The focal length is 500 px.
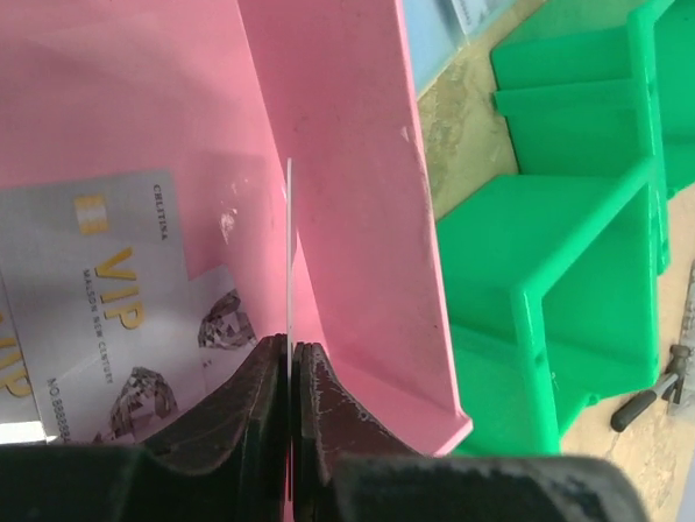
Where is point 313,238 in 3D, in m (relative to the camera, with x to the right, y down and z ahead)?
(-0.014, -0.009, 0.197)

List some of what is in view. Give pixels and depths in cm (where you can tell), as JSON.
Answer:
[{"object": "pink bin", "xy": [342, 159], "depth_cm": 16.5}, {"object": "thin card", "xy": [289, 252]}]

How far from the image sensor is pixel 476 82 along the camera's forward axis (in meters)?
0.272

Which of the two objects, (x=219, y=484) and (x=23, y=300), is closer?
(x=219, y=484)

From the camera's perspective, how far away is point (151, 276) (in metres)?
0.163

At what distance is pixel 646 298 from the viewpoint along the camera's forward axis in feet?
0.892

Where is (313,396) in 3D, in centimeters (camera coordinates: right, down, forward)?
(-0.7, 2.6, 9.5)

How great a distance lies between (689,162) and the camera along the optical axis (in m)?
0.348

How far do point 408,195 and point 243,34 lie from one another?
82 millimetres

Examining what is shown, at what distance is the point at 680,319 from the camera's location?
0.596 meters

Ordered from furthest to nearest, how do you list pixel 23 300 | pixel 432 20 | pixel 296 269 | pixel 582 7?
1. pixel 582 7
2. pixel 432 20
3. pixel 296 269
4. pixel 23 300

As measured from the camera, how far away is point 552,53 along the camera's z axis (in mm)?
251

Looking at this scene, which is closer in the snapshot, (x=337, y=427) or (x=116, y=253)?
(x=337, y=427)

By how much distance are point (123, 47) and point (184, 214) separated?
0.054 m

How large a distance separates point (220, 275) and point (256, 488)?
0.111m

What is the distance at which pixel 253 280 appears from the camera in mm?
191

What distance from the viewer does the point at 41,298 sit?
0.142 m

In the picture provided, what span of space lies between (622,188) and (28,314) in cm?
23.4
